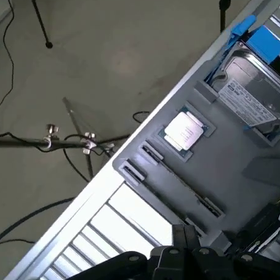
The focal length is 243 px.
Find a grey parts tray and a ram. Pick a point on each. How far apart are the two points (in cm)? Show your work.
Grey parts tray: at (257, 193), depth ≈ 33.8 cm
Ram: at (179, 179), depth ≈ 32.4 cm
Gap across the image ≈ 11.2 cm
Depth gap = 33.8 - 32.4 = 1.4 cm
Straight-line distance = sqrt(gap across the image^2 + depth gap^2) = sqrt(11.2^2 + 1.4^2) = 11.3 cm
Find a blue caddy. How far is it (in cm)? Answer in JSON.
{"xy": [268, 92], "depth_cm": 21.8}
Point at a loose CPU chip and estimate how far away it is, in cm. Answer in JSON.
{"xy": [184, 132], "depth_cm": 32.8}
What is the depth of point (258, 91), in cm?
23.0
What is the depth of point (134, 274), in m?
0.098
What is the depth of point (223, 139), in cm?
34.1
